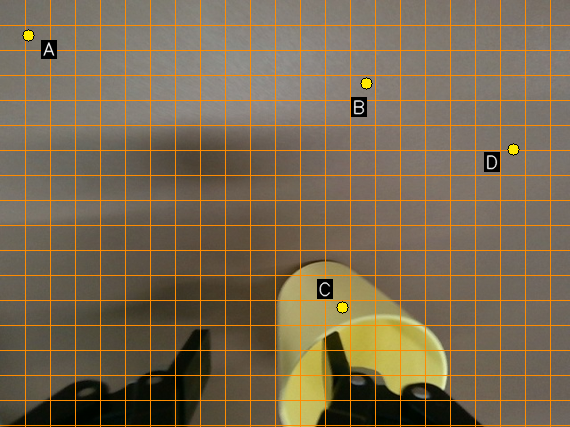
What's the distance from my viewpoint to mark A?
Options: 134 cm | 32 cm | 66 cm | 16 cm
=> 16 cm
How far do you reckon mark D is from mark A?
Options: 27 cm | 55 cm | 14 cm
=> 27 cm
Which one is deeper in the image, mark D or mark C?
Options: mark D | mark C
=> mark D
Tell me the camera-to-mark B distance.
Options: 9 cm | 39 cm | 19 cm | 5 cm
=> 19 cm
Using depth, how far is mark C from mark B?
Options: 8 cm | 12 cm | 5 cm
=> 12 cm
